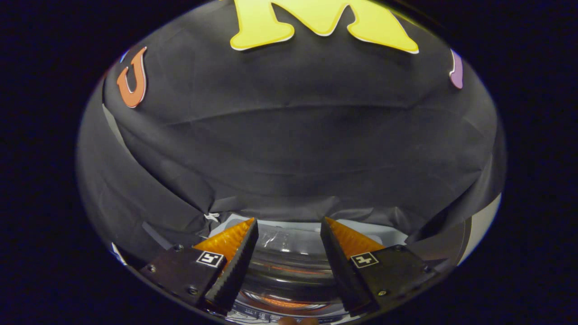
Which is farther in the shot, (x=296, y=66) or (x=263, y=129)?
(x=263, y=129)

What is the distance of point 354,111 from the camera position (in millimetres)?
266

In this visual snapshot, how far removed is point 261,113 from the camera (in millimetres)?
296

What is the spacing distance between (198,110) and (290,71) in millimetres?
252

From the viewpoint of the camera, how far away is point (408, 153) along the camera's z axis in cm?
31.8

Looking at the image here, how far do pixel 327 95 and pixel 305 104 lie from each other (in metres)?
0.051

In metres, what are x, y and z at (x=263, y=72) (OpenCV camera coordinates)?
(-0.054, -0.192, 0.212)

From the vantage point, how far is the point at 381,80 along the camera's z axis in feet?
0.623

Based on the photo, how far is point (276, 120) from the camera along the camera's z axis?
307 mm

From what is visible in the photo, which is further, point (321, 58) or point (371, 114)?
point (371, 114)

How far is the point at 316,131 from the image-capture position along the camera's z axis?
12.43 inches

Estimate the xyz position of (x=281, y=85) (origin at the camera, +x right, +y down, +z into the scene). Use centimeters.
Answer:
(-2.2, -16.9, 23.6)

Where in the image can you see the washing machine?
(289, 264)

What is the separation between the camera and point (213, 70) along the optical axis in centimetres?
19.8

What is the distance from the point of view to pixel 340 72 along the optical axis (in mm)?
198

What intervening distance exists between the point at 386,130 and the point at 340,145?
12.7cm

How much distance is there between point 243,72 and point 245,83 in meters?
0.029
